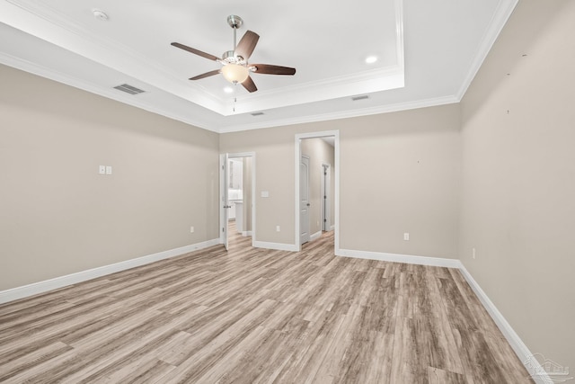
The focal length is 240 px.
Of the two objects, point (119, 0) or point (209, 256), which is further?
point (209, 256)

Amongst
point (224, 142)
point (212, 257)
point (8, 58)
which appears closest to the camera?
point (8, 58)

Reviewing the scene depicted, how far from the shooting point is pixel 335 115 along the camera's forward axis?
5.04 meters

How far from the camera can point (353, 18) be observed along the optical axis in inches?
106

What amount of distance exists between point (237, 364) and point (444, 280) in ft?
10.5

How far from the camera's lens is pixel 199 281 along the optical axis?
362 cm

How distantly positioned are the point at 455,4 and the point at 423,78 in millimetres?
1441

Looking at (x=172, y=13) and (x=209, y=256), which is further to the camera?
(x=209, y=256)

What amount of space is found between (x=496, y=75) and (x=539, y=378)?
2610 mm

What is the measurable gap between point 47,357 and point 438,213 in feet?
17.1

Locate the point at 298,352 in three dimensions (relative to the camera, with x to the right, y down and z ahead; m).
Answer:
(0.09, 1.32, 2.00)

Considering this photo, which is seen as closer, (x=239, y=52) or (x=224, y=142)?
(x=239, y=52)

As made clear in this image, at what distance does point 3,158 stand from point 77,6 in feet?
6.51

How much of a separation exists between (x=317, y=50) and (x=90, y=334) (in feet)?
13.4

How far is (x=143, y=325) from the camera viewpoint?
7.87 feet

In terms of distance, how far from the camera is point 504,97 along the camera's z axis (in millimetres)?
2270

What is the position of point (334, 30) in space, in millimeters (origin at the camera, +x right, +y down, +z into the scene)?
(560, -1919, 2887)

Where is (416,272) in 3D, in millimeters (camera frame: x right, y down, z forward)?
(2106, 1306, 3973)

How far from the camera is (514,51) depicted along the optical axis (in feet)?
6.83

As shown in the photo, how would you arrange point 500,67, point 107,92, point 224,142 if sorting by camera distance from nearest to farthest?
point 500,67 → point 107,92 → point 224,142

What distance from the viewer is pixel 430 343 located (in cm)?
210

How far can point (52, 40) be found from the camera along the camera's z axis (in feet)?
8.79

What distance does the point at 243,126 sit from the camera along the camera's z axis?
5.91m
